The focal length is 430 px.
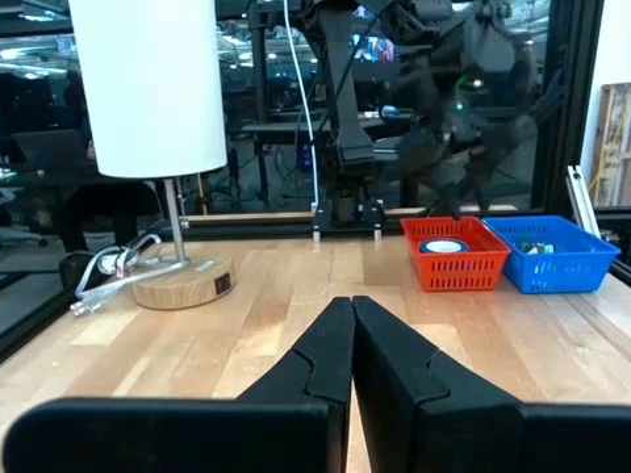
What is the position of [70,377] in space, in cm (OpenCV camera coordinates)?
(-23.8, 13.7, 40.4)

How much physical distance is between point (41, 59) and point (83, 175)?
2021mm

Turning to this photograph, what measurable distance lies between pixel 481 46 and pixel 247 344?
399 mm

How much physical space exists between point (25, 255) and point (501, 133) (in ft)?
12.721

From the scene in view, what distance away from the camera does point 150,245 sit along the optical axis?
779 millimetres

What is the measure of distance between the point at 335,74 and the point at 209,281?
0.398 metres

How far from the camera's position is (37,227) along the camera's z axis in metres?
3.473

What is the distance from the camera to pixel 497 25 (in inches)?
17.67

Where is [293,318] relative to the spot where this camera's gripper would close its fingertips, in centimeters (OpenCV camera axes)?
(-3.4, 7.6, 38.7)

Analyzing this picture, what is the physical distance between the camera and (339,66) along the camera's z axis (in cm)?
70.3

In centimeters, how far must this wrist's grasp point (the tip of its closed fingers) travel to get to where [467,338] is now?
37.1

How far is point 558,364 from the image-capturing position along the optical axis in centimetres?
38.9

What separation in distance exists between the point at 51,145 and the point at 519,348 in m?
2.261

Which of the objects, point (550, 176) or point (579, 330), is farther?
point (550, 176)

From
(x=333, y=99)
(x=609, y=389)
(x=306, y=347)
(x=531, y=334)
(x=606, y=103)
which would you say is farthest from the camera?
(x=606, y=103)

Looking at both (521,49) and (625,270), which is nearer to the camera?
(521,49)

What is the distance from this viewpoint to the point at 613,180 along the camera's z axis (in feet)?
10.453

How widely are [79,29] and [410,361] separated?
19.85 inches

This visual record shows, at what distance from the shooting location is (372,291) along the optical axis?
555mm

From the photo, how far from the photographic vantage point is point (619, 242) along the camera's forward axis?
0.728m

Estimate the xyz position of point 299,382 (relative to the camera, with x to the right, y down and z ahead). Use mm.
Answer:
(-2, 22, 62)

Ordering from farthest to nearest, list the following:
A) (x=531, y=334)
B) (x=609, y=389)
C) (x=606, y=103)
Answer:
1. (x=606, y=103)
2. (x=531, y=334)
3. (x=609, y=389)

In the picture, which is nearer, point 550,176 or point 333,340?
point 333,340

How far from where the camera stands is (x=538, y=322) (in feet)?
1.509

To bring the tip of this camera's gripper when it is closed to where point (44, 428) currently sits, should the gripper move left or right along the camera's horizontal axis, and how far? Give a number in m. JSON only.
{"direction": "left", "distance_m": 0.031}

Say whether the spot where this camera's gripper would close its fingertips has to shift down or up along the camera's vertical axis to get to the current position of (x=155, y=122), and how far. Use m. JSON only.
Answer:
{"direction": "up", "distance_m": 0.144}

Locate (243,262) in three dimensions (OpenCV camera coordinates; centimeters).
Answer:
(-11.5, 4.1, 67.8)
